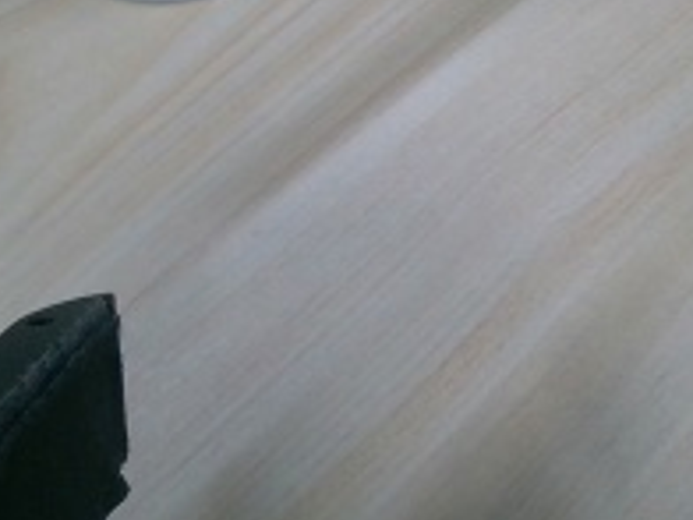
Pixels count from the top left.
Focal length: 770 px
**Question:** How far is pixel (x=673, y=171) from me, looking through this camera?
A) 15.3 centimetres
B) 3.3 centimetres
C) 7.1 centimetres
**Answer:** A

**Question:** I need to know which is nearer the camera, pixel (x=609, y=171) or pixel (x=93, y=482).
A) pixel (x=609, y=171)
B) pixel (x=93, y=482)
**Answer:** B

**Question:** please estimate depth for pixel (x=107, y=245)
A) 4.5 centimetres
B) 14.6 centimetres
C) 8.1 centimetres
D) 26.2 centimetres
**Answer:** B

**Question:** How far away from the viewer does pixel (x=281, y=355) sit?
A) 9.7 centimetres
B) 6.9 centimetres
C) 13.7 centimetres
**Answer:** C

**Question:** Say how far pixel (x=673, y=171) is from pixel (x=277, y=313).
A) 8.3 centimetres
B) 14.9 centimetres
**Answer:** A

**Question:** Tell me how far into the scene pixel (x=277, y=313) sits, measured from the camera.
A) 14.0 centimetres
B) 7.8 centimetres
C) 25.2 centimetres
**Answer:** A

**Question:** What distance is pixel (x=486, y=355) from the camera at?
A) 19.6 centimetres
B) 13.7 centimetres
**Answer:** B

